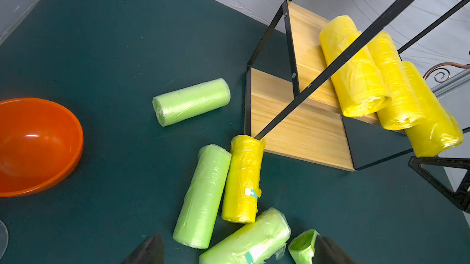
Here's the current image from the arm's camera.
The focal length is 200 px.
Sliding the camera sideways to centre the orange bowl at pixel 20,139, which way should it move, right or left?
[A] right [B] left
B
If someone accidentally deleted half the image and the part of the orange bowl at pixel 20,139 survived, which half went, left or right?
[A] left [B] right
B
